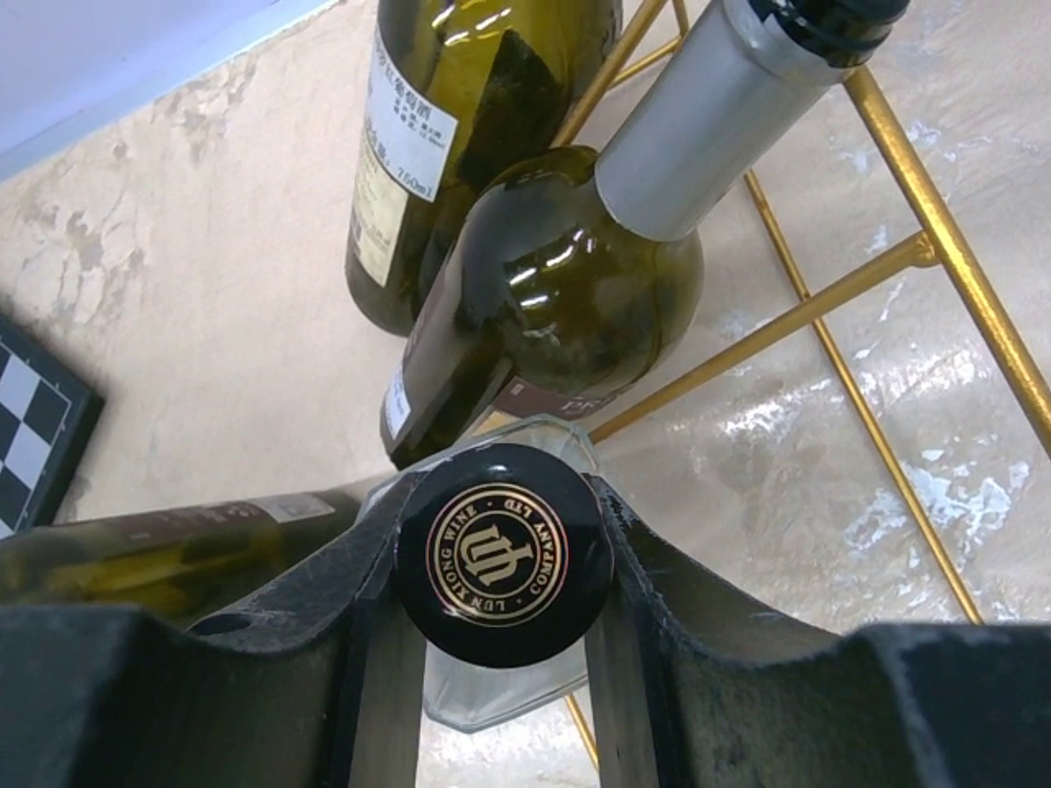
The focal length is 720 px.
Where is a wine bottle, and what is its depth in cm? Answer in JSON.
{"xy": [554, 319], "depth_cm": 19.4}
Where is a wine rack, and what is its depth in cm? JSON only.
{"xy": [936, 247], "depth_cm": 13.1}
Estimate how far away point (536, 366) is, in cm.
20.4
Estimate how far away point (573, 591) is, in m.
0.105
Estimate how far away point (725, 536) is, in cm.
34.3
